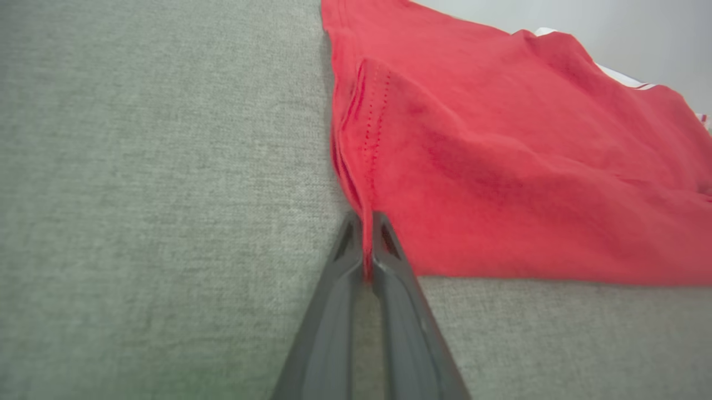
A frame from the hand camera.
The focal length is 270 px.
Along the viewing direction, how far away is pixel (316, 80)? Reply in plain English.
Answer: The distance from the camera to pixel (316, 80) is 0.137 meters.
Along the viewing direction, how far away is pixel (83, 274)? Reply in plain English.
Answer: The distance from the camera to pixel (83, 274) is 0.072 meters.
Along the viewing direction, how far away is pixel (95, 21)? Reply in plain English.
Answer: The distance from the camera to pixel (95, 21) is 0.124 meters.
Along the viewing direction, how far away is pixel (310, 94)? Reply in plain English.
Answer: The distance from the camera to pixel (310, 94) is 0.130 meters.
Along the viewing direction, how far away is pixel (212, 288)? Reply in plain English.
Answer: The distance from the camera to pixel (212, 288) is 0.080 meters.
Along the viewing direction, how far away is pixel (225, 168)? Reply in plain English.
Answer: The distance from the camera to pixel (225, 168) is 0.098 meters.
